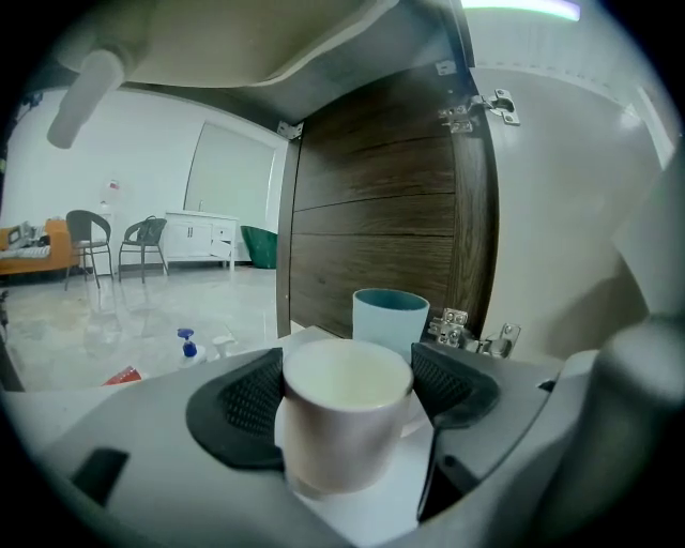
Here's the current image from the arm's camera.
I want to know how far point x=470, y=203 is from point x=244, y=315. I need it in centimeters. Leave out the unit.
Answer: 105.5
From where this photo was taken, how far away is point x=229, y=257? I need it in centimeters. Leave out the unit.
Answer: 208.3
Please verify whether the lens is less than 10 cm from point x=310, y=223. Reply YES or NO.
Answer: NO
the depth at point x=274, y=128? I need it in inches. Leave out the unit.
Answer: 13.2
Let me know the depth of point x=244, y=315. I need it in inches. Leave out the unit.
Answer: 32.9
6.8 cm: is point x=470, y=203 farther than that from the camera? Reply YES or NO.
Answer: YES
